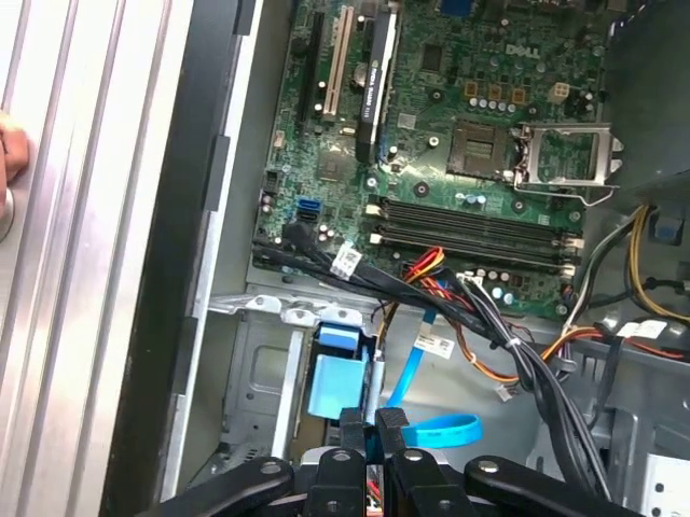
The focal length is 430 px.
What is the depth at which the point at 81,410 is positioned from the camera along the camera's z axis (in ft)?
1.130

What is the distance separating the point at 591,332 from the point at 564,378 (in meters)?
0.037

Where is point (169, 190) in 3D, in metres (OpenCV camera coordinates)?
(-0.069, -0.029, 0.170)

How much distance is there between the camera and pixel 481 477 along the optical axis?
0.341 feet

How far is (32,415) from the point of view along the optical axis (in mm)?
345

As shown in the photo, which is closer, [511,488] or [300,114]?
[511,488]

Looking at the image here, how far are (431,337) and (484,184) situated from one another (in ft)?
0.431

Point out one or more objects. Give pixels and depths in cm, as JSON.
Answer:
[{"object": "caddy", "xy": [334, 379], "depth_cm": 18.3}]

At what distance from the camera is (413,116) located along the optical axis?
1.083 feet

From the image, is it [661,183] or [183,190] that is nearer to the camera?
[183,190]

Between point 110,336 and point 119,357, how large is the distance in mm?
18

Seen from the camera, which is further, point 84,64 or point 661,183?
point 84,64

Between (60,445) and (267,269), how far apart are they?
0.223m

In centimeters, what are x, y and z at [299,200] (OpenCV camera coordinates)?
(-3.2, -4.7, 32.1)

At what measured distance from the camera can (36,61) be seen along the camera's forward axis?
1.169ft

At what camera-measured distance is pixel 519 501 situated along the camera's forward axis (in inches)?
3.88

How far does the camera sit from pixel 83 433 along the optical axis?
1.128 feet

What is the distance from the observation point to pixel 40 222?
35.2 centimetres
